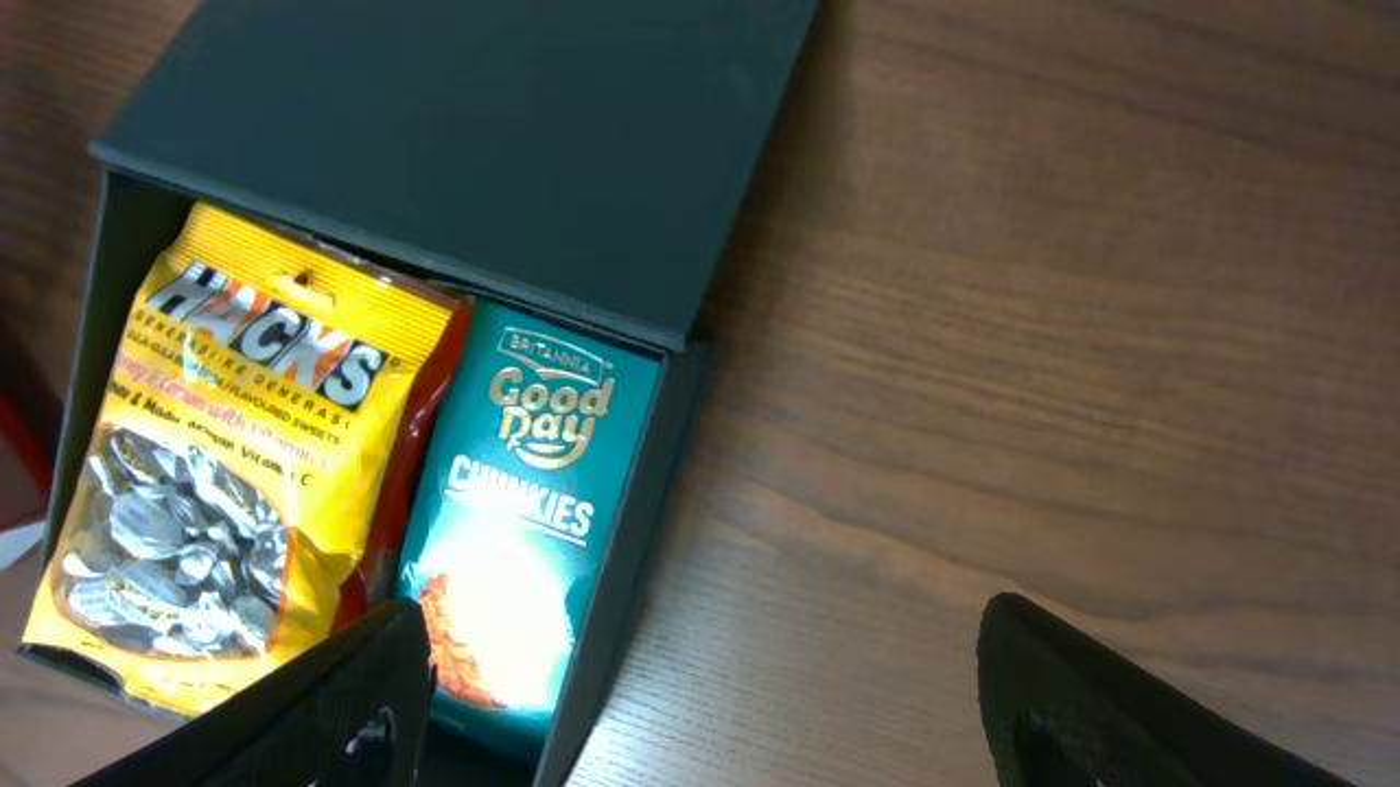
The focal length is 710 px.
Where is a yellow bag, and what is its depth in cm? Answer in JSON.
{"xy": [278, 339], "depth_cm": 23.3}
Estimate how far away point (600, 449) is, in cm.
24.3
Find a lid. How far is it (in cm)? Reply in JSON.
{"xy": [512, 141], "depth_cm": 21.9}
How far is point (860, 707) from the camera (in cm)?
28.5
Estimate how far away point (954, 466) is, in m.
0.268
